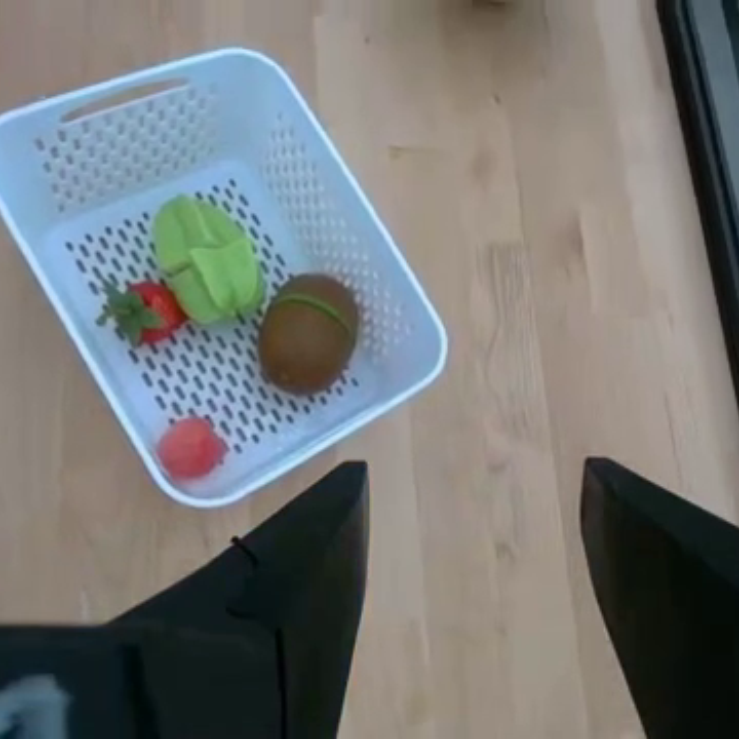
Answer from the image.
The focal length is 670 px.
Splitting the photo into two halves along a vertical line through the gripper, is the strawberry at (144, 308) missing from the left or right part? right
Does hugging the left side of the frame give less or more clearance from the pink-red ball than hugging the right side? less
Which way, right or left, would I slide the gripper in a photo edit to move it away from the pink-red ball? right
